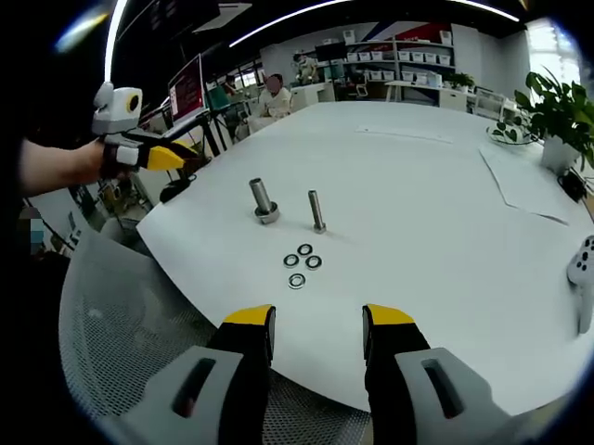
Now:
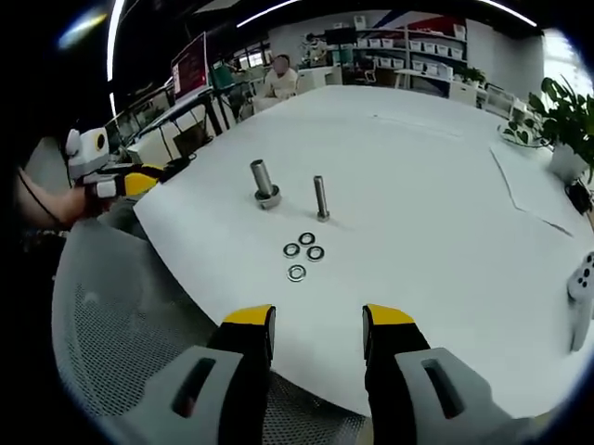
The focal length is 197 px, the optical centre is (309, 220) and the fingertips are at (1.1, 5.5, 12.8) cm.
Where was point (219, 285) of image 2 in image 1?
[223, 295]
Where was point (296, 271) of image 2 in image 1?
[296, 279]
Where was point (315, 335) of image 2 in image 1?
[315, 339]
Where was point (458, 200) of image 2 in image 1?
[449, 203]
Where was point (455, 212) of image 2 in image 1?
[445, 215]
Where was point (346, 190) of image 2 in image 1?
[340, 203]
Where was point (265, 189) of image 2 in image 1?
[264, 206]
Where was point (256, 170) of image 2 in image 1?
[255, 188]
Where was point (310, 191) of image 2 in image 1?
[305, 205]
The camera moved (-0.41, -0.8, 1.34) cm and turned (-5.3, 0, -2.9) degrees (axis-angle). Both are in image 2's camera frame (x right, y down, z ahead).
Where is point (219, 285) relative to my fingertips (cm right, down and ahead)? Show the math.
Same point in image 1: (223, 295)
Lens distortion: too large to triangulate
Estimated depth ~ 19.8 cm
Right of the camera ~ -10.3 cm
Down from the camera ~ 7.3 cm
Offset = (right, down, depth) - fingertips = (-10.3, 7.3, 19.8) - (1.1, 5.5, 12.8) = (-11.4, 1.8, 7.0) cm
Would closing now pinch that exact spot? no
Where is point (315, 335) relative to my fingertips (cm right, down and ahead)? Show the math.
Same point in image 1: (315, 339)
Lens distortion: significant, but it mostly cancels in the depth
Corrected for the turn = (315, 339) rotated by (5.3, 0, 2.9) degrees = (309, 316)
Parallax in y = 316 - 335 = -19 px
Pixels from centre = 316 - 220 = 96 px
Depth = (focal length * move down - pixels from centre * move ahead) / parallax = (197 * (-0.8) - 96 * 1.34) / (-19) = (-157.6 - 128.64) / (-19) = -286.24 / (-19) = 15.1 cm
Right of the camera ~ 0.5 cm
Down from the camera ~ 10.0 cm
Offset = (right, down, depth) - fingertips = (0.5, 10.0, 15.1) - (1.1, 5.5, 12.8) = (-0.6, 4.5, 2.3) cm
Would closing now pinch that exact spot? no
